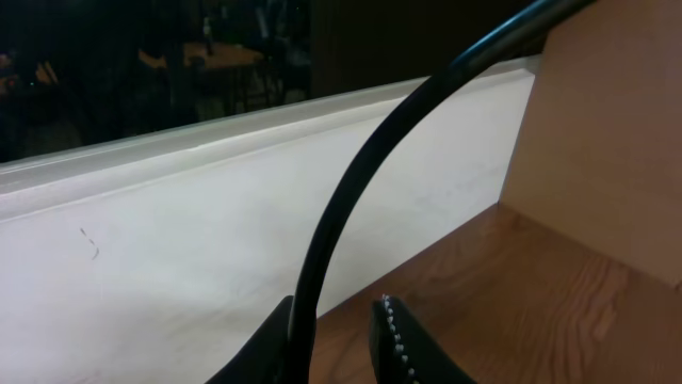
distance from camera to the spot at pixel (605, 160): 75.1 cm
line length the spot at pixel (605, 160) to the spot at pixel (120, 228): 90.1 cm
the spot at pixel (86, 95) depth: 150.5 cm
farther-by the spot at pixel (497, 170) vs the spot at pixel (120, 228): 55.5 cm
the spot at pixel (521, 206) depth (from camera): 94.1 cm
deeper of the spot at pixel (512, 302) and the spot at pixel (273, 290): the spot at pixel (512, 302)
